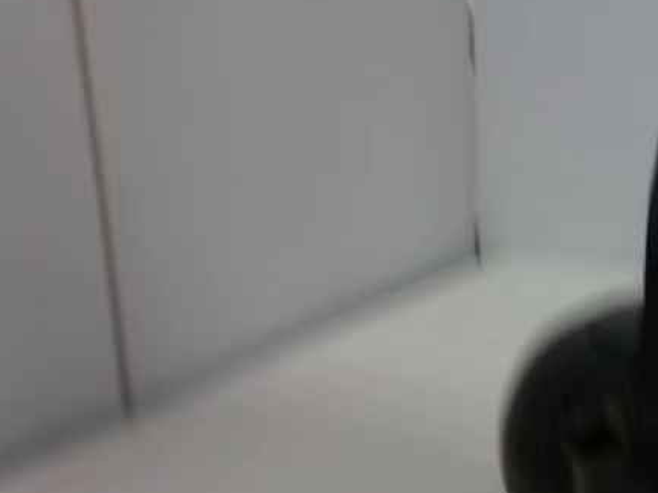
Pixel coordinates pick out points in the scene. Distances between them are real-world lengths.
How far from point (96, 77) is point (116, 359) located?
147 millimetres

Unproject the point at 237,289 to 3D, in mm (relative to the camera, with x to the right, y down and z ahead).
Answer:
(-56, 26, 570)

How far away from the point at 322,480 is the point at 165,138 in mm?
211

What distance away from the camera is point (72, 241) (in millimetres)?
473

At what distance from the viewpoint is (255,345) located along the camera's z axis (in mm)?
587

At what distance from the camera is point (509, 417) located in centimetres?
31.8

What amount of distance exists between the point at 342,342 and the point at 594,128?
0.949ft

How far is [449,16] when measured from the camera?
2.432ft

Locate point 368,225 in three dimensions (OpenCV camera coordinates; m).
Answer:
(0.029, -0.016, 0.676)

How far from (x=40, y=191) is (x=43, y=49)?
0.067 meters

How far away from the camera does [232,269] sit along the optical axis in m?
0.566

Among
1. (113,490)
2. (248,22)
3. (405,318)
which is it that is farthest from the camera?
(405,318)

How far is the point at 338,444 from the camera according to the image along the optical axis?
1.474 ft

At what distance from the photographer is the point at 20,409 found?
45.9 centimetres

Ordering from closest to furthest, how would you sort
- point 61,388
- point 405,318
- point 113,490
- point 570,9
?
point 113,490, point 61,388, point 405,318, point 570,9

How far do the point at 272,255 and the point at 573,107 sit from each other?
30.0cm

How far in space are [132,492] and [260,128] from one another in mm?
243

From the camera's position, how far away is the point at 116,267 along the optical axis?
0.497m

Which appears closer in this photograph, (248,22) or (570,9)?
(248,22)

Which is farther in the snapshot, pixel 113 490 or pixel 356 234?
pixel 356 234

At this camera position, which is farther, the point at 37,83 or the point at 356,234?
the point at 356,234

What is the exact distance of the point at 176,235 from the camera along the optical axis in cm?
52.8

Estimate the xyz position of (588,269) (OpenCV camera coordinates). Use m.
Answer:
(0.210, 0.019, 0.743)
